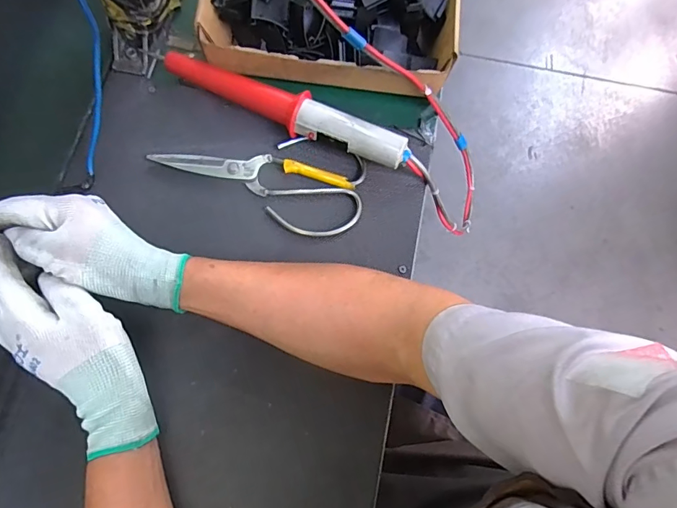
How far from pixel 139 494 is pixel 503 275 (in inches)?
44.40

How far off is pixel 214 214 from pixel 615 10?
1843 mm

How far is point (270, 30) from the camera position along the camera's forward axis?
42.6cm

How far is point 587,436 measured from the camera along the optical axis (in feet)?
0.684

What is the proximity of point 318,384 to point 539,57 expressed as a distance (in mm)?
1564

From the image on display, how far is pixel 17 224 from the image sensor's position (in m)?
0.329

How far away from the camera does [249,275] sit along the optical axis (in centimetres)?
34.5

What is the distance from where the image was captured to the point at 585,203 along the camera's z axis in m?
1.355

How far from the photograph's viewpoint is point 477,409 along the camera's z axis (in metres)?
0.270

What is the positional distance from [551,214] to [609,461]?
1.245 m

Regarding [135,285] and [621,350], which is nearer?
[621,350]

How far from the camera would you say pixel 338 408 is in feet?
1.212

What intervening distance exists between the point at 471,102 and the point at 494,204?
347 millimetres

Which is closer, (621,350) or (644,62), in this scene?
(621,350)

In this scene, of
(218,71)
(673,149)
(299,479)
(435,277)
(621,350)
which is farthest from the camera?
(673,149)

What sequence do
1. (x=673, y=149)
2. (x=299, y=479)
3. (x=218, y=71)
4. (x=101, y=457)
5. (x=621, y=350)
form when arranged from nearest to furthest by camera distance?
(x=621, y=350) → (x=101, y=457) → (x=299, y=479) → (x=218, y=71) → (x=673, y=149)

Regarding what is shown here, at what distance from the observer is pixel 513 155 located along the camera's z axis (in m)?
1.382

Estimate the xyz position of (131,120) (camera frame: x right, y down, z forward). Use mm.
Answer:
(-209, -133, 441)

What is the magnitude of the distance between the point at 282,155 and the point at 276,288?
155mm

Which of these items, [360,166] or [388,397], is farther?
[360,166]

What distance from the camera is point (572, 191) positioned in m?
1.361

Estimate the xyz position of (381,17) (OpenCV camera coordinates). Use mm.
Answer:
(42, -235, 457)

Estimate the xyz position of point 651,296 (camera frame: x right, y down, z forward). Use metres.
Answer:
(0.854, 0.118, 1.258)
